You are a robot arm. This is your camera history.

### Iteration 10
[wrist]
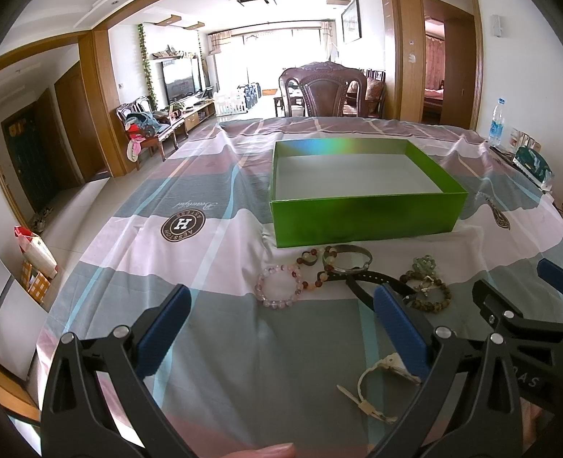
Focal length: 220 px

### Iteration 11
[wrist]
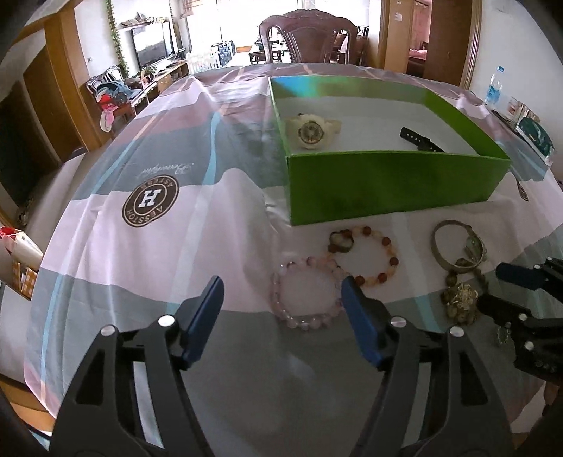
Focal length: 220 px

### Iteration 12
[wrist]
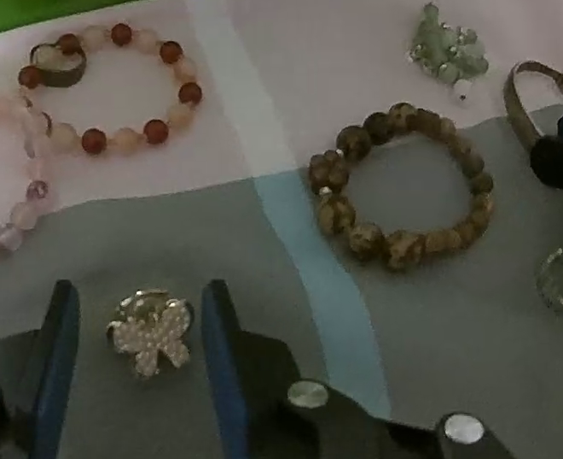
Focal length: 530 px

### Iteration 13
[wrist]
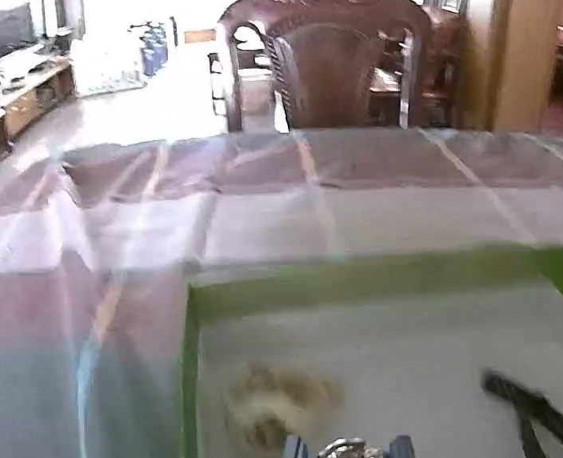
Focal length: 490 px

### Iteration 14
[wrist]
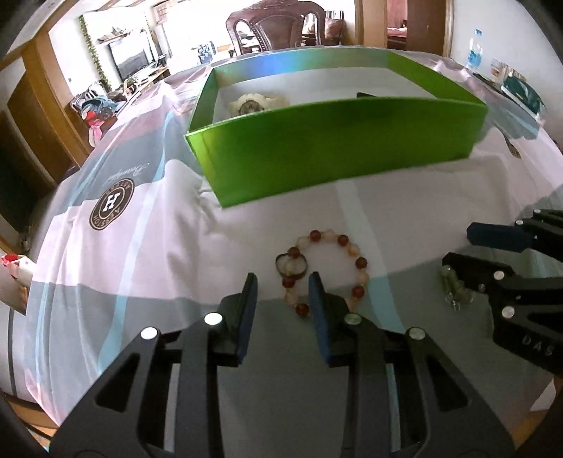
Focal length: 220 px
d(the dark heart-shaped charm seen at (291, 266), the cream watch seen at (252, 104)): 0.182 metres.
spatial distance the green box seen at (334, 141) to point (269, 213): 0.072 metres.
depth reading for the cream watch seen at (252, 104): 0.215 metres.
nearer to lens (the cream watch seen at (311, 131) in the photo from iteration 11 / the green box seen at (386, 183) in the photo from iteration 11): The green box.
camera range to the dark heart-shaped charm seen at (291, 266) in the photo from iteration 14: 0.140 metres.
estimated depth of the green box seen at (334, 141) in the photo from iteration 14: 0.140 metres.
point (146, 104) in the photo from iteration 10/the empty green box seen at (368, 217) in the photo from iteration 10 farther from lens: Point (146, 104) in the photo from iteration 10.
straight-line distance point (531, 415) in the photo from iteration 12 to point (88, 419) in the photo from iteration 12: 0.133 metres.
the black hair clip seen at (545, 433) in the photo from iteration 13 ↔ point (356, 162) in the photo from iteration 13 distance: 0.462 metres.
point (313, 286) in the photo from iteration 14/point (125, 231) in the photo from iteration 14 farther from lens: Point (125, 231) in the photo from iteration 14.
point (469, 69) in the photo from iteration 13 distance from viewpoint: 2.354 metres.
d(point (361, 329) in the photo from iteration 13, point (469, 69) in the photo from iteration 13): 2.388 metres.
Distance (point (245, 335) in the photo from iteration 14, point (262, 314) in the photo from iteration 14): 0.050 metres.
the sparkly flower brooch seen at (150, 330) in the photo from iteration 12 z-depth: 0.128 metres.
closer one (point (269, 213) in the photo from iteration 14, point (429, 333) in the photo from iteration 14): Point (429, 333) in the photo from iteration 14.
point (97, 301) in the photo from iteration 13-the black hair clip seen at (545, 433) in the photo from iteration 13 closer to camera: The black hair clip seen at (545, 433) in the photo from iteration 13.
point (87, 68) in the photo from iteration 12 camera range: 0.164 metres.
